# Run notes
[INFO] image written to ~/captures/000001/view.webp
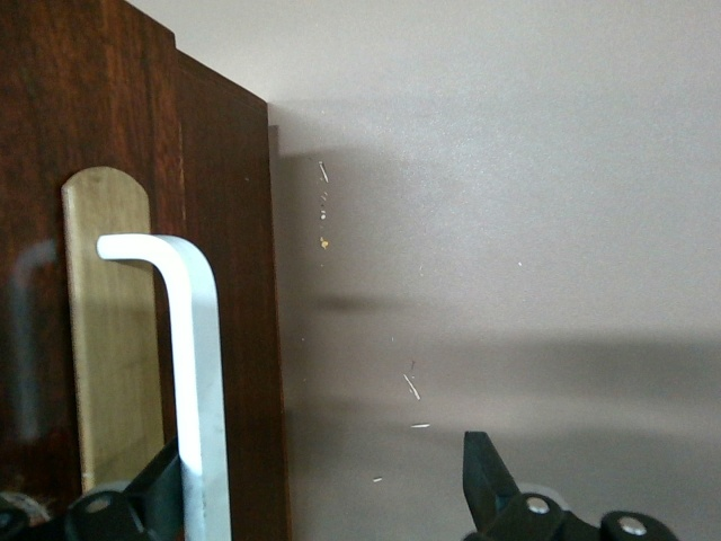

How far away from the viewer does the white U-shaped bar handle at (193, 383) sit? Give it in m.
around 0.122 meters

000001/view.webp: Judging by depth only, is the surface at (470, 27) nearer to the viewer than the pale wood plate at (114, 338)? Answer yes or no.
no

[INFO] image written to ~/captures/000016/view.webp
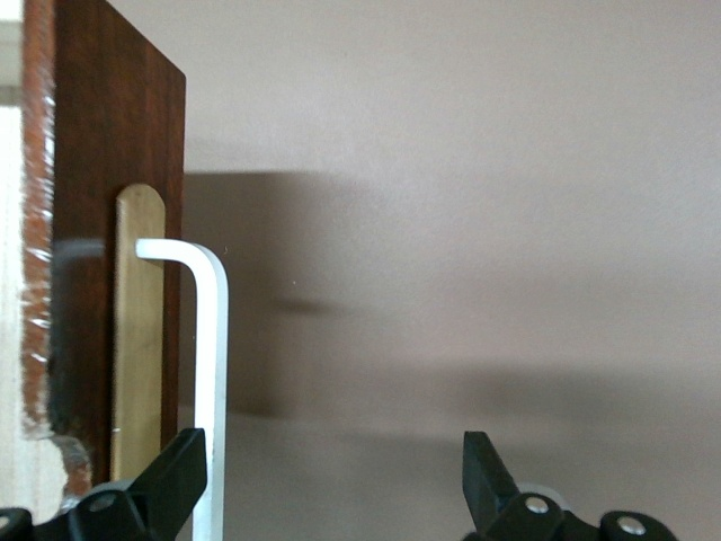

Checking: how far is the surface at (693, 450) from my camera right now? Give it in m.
around 0.276 meters

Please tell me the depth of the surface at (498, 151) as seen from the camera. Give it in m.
around 0.287 meters

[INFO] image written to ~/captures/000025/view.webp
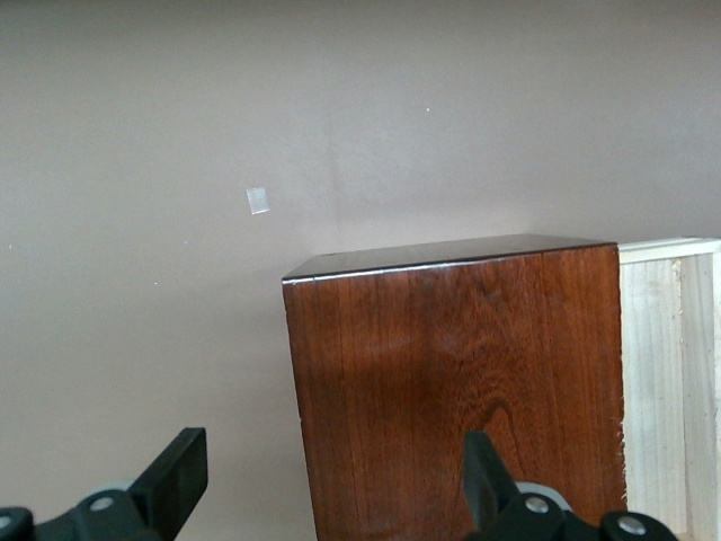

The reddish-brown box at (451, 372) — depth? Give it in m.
around 0.338 meters

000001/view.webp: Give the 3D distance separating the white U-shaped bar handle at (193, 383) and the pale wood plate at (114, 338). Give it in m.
around 0.038 meters

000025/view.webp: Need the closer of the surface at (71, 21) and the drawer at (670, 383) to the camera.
the drawer at (670, 383)

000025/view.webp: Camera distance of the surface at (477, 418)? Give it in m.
around 0.342 meters

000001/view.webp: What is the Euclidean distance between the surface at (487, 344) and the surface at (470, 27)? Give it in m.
around 0.175 meters

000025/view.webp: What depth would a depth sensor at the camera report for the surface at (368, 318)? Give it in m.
around 0.332 meters

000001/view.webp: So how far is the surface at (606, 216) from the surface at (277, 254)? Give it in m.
around 0.191 meters

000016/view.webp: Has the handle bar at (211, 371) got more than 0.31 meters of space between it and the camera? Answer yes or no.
no

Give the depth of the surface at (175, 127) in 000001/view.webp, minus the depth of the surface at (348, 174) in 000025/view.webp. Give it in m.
-0.353 meters

